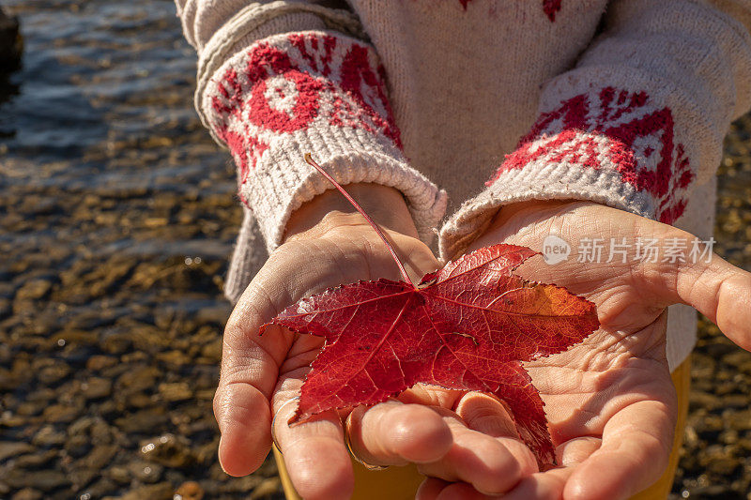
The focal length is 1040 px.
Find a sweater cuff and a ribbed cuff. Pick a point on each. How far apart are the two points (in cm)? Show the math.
Sweater cuff: pixel (587, 164), depth ≈ 49.6 cm
Ribbed cuff: pixel (540, 189), depth ≈ 48.9 cm
Difference in the image plane ≈ 2.7 cm
Depth difference = 49.6 - 48.9 = 0.7 cm
Straight-line distance = √(difference in the image plane² + depth difference²) = √(2.7² + 0.7²) = 2.8 cm
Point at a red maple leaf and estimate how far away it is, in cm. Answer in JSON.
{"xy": [441, 338], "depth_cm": 45.0}
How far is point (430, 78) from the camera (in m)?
0.594
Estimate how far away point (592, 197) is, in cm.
48.1
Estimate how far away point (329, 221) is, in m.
0.512
